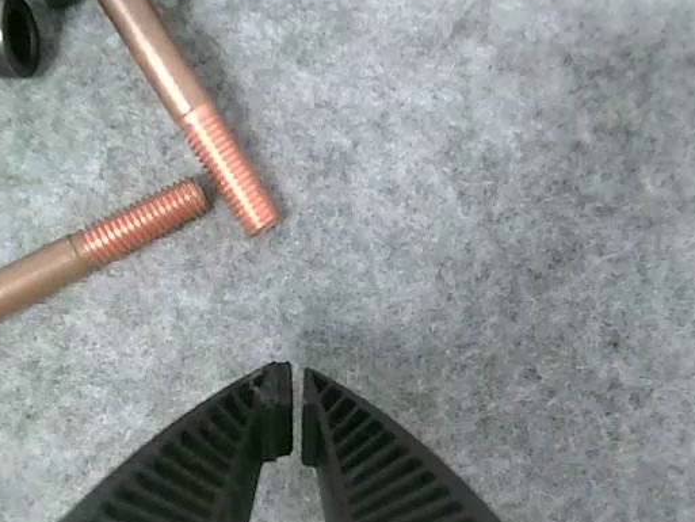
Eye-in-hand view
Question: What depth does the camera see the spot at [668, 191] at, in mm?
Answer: Looks like 147 mm.

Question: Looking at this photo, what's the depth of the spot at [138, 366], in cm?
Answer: Around 13.7 cm.

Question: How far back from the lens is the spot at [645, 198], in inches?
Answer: Depth: 5.8 in.

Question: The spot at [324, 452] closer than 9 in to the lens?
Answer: Yes.

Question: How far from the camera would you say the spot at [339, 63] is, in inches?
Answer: Its depth is about 5.8 in.

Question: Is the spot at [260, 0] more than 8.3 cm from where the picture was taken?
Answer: Yes.

